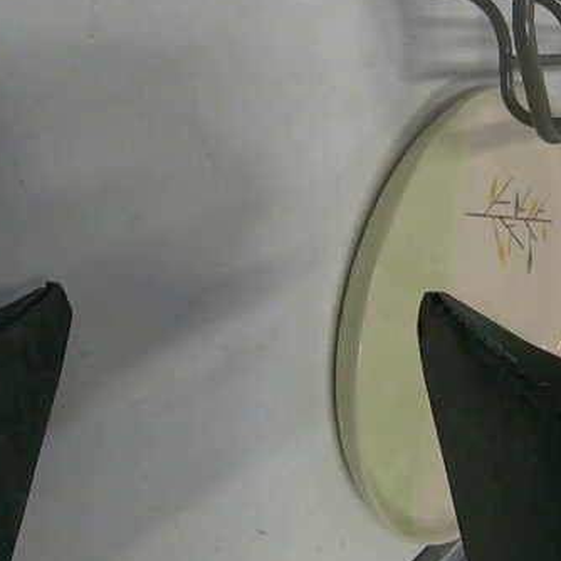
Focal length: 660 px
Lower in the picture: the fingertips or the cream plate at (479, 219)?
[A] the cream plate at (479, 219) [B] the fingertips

[B] the fingertips

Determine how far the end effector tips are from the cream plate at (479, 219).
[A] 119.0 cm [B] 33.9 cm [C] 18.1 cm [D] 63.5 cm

[C] 18.1 cm

